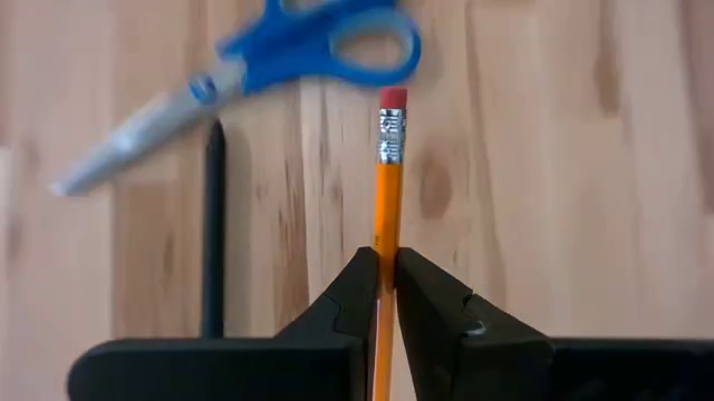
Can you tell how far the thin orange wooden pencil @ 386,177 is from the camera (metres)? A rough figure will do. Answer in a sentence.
The camera is separated from the thin orange wooden pencil @ 386,177 by 0.10 metres.
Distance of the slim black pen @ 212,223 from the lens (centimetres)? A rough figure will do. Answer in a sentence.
Seen from the camera, the slim black pen @ 212,223 lies at a depth of 17 centimetres.
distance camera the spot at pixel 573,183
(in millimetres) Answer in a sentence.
Along the camera's viewing axis, the spot at pixel 573,183 is 199 millimetres out.
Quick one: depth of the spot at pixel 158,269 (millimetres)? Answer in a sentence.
Measured from the camera, the spot at pixel 158,269 is 165 millimetres away.
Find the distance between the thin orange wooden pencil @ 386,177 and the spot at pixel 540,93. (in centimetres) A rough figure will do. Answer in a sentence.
Measured in 3D, the distance from the thin orange wooden pencil @ 386,177 to the spot at pixel 540,93 is 14 centimetres.
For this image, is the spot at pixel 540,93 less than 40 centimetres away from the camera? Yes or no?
Yes
